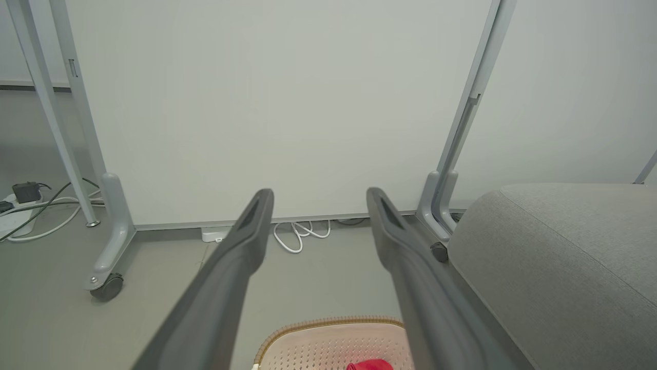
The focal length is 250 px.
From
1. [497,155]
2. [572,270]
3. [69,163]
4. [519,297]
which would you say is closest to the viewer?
[572,270]

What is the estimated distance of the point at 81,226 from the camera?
30.27 inches

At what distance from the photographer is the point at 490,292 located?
522 mm

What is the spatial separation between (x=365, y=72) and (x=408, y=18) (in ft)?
0.524

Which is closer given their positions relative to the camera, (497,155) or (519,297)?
(519,297)

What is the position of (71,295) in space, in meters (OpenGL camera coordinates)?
(-0.620, -0.285, -0.565)

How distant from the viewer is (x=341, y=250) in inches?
31.95

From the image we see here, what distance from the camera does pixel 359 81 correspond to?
0.652 m

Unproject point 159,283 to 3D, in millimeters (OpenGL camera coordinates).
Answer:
(-433, -274, -627)

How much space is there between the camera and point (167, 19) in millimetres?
499

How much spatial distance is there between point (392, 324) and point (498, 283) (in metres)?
0.247

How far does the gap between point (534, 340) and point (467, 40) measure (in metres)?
0.704

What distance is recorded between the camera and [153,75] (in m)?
0.539

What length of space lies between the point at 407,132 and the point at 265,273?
581 mm

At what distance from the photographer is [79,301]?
1.821ft

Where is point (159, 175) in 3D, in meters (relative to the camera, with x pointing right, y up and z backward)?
(-0.441, 0.004, -0.646)

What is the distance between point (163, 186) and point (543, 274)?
0.863m

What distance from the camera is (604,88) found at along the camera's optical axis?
2.664 ft

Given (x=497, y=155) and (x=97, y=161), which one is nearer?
(x=97, y=161)

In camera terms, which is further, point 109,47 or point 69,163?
point 69,163

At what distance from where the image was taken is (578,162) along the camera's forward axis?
0.970 m

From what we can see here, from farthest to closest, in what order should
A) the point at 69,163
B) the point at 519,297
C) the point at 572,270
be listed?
the point at 69,163 > the point at 519,297 > the point at 572,270

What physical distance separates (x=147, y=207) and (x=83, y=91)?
31.7 cm
